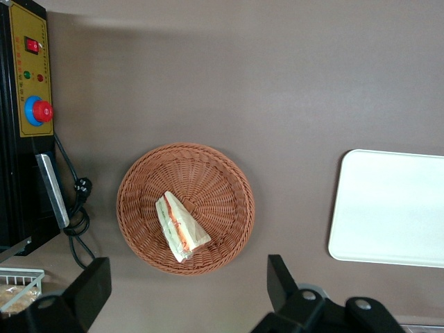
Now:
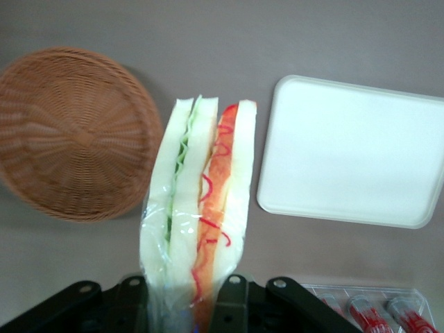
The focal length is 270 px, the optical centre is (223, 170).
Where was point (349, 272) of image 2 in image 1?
[413, 311]
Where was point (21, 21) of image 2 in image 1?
[143, 121]
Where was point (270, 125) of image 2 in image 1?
[337, 188]
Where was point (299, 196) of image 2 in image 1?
[363, 245]
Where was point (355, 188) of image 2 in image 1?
[413, 236]
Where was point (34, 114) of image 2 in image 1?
[149, 189]
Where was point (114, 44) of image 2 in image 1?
[212, 132]
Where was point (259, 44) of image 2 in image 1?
[327, 125]
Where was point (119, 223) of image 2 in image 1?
[211, 272]
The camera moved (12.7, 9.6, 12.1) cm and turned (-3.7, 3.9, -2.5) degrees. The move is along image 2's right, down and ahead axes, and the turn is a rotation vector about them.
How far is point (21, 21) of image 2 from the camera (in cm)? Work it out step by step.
Match in image 1: (143, 121)
Lens distortion: small
Corrected for the turn = (143, 121) rotated by (3.7, -3.9, 2.5) degrees = (124, 97)
Parallax in x = 124 - 21 = 103 px
Pixels from centre = 124 - 223 = -99 px
Depth = (focal length × move right - pixels from centre × move ahead) / parallax = (270 × 12.7 - (-99) × 12.1) / 103 = (3429 - (-1197.9)) / 103 = 4626.9 / 103 = 44.9 cm
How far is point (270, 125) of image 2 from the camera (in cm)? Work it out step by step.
Match in image 1: (337, 188)
Lens distortion: small
Corrected for the turn = (337, 188) rotated by (3.7, -3.9, 2.5) degrees = (315, 175)
Parallax in y = 175 - 125 = 50 px
Pixels from centre = 175 - 170 = 5 px
Depth = (focal length × move down - pixels from centre × move ahead) / parallax = (270 × 9.6 - 5 × 12.1) / 50 = (2592 - 60.5) / 50 = 2531.5 / 50 = 50.6 cm
